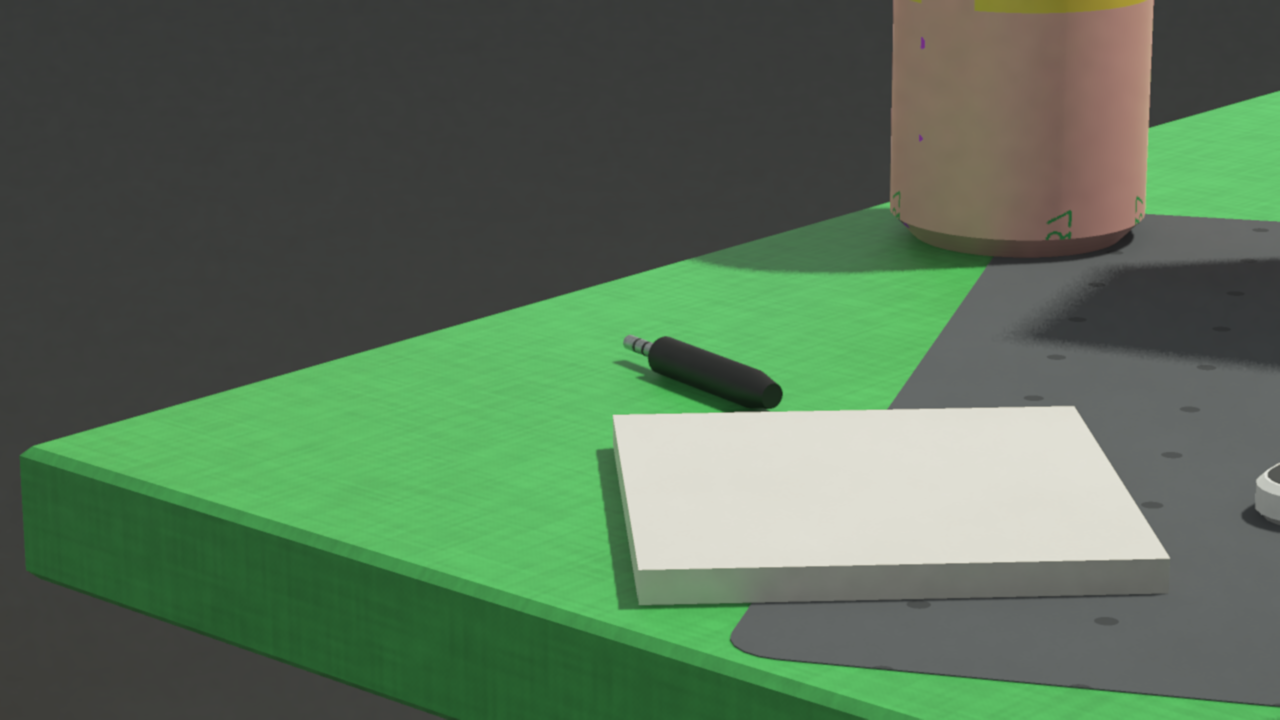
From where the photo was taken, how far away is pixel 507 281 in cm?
344.9

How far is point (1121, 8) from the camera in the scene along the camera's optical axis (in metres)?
0.842

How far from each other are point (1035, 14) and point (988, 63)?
17mm

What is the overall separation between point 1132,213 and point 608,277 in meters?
2.606

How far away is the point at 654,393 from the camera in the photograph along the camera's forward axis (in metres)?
0.741

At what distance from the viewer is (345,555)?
25.28 inches

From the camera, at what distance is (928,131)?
0.855 m

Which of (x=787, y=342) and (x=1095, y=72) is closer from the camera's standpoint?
(x=787, y=342)

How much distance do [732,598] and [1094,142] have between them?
0.276m

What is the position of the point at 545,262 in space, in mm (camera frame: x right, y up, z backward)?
(-100, 103, -3526)

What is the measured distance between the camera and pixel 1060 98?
2.758 feet

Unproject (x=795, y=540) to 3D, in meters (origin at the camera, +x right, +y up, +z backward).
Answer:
(0.029, -0.034, -0.622)

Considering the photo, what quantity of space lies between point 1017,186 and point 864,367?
10.7cm

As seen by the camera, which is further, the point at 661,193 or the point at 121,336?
the point at 661,193

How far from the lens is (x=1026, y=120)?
2.762ft

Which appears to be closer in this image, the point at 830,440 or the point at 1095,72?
the point at 830,440

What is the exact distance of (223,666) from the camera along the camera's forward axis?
2391 mm

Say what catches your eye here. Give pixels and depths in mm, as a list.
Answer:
- tile (877, 507): 641 mm
